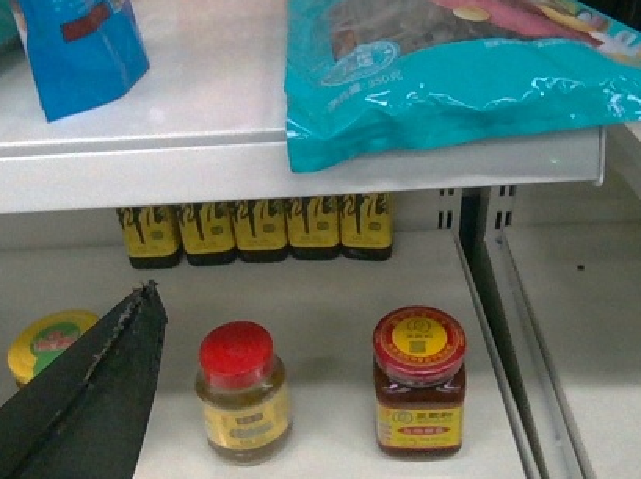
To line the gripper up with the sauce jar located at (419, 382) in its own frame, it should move 1.4 inches right and 11.5 inches down.
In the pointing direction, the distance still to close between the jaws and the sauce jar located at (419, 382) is 9.4 inches.
